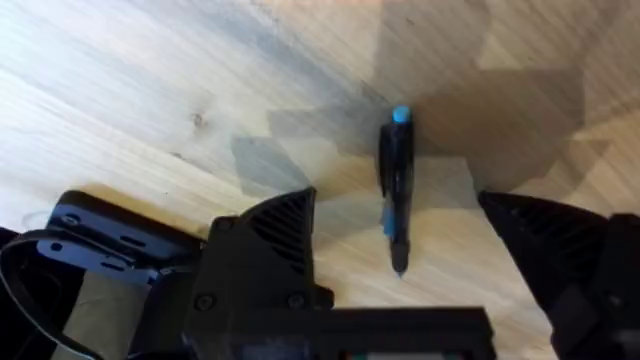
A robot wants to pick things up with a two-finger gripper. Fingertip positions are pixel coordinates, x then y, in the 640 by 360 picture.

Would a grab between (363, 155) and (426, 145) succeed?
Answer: Yes

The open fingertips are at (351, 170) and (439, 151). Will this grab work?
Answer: Yes

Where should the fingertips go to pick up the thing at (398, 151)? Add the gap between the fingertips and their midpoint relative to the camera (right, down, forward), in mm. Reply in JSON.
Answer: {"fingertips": [[355, 195], [435, 197]], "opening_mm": 43, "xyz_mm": [43, 7, 197]}

